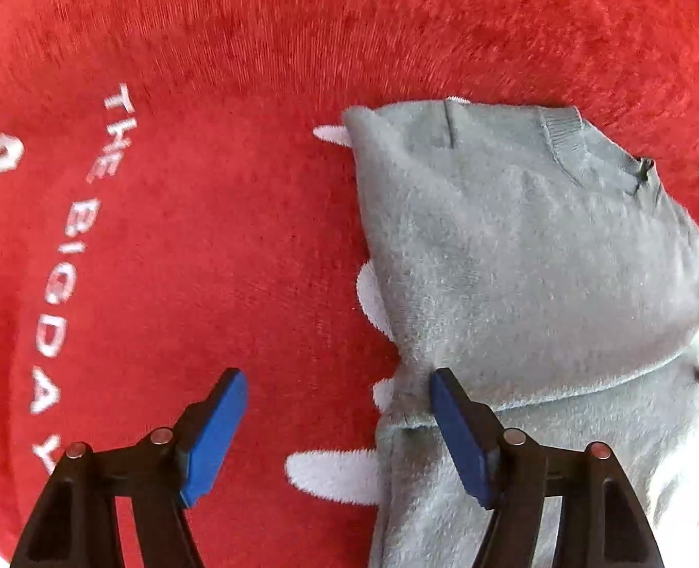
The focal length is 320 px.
Which lies at the greater depth: the surface at (211, 352) or the red plush cloth at (241, 51)?
The red plush cloth at (241, 51)
Compute the depth of the surface at (309, 412) in camera coordinates. In millimetres, please. A rough figure will do. Say it as you would aloud.
One hundred twenty-seven millimetres
Seen from the camera, which is farther off, the surface at (286, 285) or the surface at (495, 445)?
The surface at (286, 285)
Give an estimate of the distance between the surface at (309, 412) and the red plush cloth at (241, 51). In millimetres, please. A rough figure will do. Say it as you would aloud.
Two hundred twenty millimetres
The surface at (216, 360) is how far from the camera (millimetres)? A rough figure will do. Say it as you would aloud.
One hundred thirty-two millimetres
